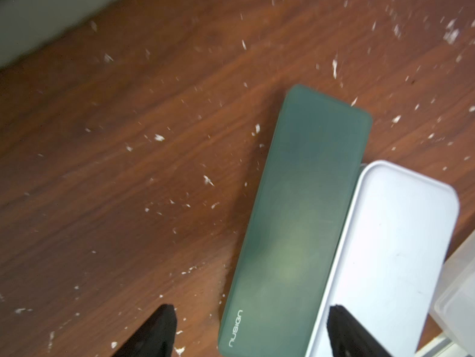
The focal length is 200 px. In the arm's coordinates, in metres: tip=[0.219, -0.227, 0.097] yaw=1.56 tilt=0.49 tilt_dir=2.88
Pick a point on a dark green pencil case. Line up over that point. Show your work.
Dark green pencil case: at (303, 216)
Going straight down, the gripper lands at: (241, 260)
Offset right in the image ≈ 0.046 m
Offset up in the image ≈ 0.030 m
Image right, in the arm's axes = (cos(yaw), sin(yaw)) = (cos(1.56), sin(1.56)) = (0.011, 1.000)
Image up, in the arm's axes = (-sin(yaw), cos(yaw)) = (-1.000, 0.011)
Move = offset right · image right + offset up · image up = 0.046 · (0.011, 1.000) + 0.030 · (-1.000, 0.011) = (-0.029, 0.046) m
New position = tip + move = (0.219, -0.227) + (-0.029, 0.046) = (0.190, -0.181) m
Distance to move = √((-0.029)² + 0.046²) = 0.054 m
Lined up to begin with (within 0.02 m)? 0.054 ≥ 0.02, so no
